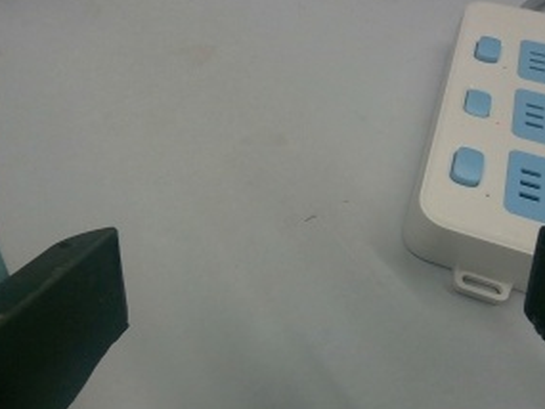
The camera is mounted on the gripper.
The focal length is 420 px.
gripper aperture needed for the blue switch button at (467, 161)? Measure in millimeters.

About 12 mm across.

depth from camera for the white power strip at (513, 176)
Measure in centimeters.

Its depth is about 16.8 cm.

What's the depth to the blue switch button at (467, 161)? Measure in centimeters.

The blue switch button at (467, 161) sits about 17.0 cm away.

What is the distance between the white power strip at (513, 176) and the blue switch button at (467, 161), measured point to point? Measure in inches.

0.7 in or so.

